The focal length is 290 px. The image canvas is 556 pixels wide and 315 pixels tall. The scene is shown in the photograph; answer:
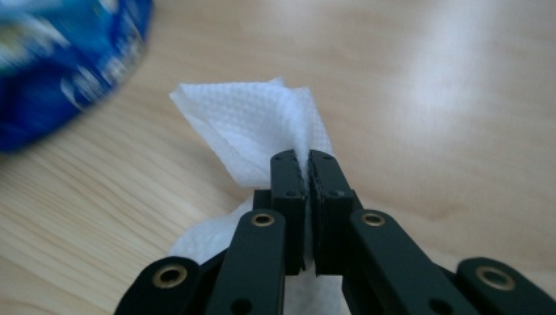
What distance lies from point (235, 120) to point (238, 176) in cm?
2.7

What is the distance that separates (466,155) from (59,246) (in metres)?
0.209

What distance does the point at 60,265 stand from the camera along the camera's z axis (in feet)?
0.399

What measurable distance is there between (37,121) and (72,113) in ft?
0.060

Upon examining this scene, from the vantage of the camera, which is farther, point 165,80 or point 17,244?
point 165,80

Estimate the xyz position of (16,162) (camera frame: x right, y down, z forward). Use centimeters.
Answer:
(-14.3, 0.3, 15.5)

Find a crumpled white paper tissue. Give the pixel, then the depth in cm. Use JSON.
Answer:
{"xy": [253, 131], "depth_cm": 13.5}

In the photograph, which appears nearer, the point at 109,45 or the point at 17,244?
the point at 17,244

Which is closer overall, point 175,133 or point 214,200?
point 214,200

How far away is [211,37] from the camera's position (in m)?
0.231

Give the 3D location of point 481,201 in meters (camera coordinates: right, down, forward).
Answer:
(0.102, 0.022, 0.140)

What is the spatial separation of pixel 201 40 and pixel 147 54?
0.140 ft

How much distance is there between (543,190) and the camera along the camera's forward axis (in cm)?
14.4

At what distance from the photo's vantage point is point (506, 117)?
0.576ft

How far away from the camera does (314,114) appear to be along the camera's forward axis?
0.144 meters

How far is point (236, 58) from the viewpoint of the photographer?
21.3cm

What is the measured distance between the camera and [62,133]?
168mm

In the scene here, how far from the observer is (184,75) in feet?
0.660
